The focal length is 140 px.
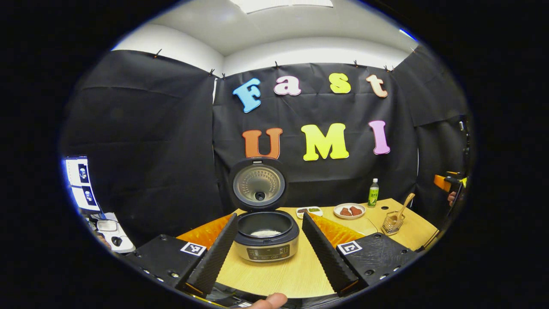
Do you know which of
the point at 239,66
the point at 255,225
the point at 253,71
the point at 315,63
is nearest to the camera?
the point at 255,225

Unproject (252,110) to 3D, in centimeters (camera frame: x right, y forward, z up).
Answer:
(-18.0, 107.9, 42.6)

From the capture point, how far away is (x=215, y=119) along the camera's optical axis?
1.086 metres

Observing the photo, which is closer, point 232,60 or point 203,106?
point 203,106

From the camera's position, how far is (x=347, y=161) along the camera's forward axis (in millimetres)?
898

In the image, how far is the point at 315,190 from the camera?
94.2 centimetres

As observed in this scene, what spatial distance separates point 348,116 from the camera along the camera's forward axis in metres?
0.913

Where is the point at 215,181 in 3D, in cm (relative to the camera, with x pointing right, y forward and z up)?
(-48.9, 103.6, -24.3)

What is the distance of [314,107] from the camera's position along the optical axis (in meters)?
0.975

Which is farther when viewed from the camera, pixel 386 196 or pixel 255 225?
pixel 386 196

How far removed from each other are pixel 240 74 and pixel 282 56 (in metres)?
0.516

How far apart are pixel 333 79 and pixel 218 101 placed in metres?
1.066

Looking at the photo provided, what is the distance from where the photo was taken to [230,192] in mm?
474

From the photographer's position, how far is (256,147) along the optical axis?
3.419ft

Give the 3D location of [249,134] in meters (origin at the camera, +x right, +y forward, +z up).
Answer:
(-0.198, 1.059, 0.183)

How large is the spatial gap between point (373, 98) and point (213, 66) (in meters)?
2.132

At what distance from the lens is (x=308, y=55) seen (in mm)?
1018

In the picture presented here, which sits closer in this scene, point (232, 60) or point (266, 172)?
point (266, 172)

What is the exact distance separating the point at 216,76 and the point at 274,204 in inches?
55.19

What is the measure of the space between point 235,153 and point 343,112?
93.5 cm

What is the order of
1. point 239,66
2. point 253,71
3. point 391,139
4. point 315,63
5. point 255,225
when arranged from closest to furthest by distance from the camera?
point 255,225 < point 391,139 < point 315,63 < point 253,71 < point 239,66

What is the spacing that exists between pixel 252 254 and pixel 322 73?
1404mm

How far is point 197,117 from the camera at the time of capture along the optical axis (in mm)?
929
